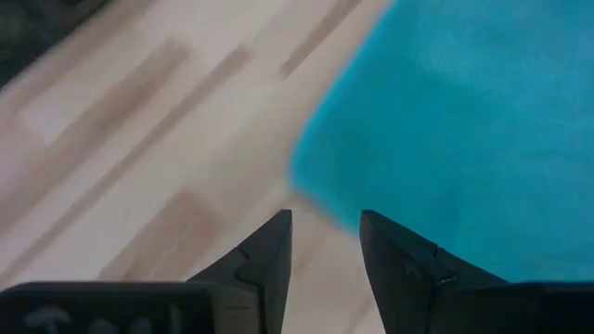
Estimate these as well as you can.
Lining up the fingers on the teal microfiber towel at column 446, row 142 means moving them 0.090 metres to the right and 0.001 metres up.
Along the tool axis, the teal microfiber towel sits beyond the tool tip by 0.102 metres.
